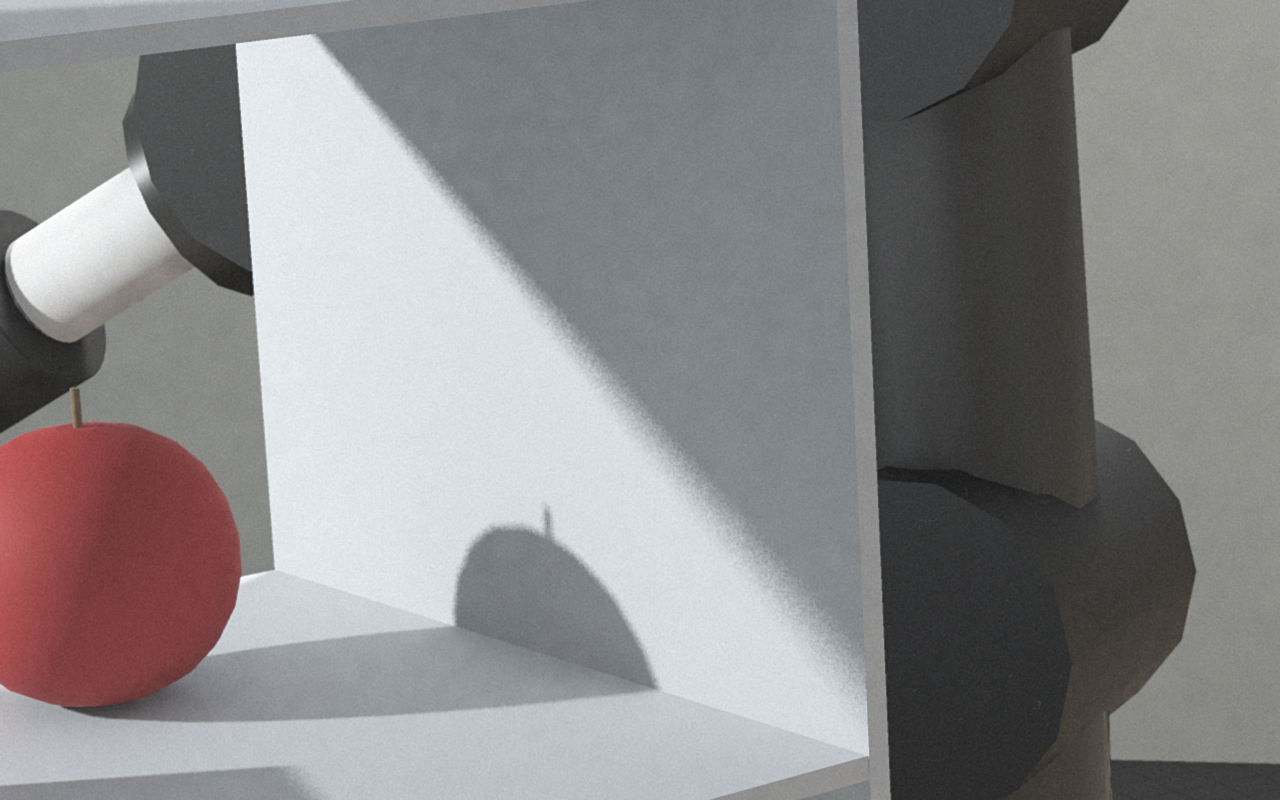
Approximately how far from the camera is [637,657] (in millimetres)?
978

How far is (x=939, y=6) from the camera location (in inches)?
42.69

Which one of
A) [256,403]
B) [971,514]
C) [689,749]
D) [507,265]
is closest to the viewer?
[689,749]

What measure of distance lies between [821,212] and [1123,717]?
11.147 feet

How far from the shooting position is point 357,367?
3.498 feet

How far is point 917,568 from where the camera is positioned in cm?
112.3

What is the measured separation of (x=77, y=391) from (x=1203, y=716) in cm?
333.3

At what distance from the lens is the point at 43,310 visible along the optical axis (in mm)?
1307

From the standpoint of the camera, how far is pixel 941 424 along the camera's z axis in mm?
1130

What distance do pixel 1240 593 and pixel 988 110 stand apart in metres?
3.113

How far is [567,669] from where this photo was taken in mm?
996

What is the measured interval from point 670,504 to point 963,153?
0.206 metres

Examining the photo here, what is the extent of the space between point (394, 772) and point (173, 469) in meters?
0.109

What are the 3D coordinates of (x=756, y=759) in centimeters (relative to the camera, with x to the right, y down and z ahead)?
(2.8, 8.6, 90.8)

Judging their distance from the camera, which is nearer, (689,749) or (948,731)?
(689,749)

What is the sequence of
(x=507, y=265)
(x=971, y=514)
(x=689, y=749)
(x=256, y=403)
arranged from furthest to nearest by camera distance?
(x=256, y=403) > (x=971, y=514) > (x=507, y=265) > (x=689, y=749)

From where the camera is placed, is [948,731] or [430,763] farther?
[948,731]

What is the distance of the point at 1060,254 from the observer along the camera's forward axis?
1134mm

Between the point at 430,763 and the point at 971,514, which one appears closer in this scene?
the point at 430,763

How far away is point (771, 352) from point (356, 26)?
16.1 cm

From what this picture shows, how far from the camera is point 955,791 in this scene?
44.57 inches

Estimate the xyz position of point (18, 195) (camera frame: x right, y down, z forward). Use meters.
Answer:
(-0.723, -0.238, 4.434)

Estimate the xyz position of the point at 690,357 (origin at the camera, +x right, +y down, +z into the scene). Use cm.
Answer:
(1.2, -1.0, 93.8)
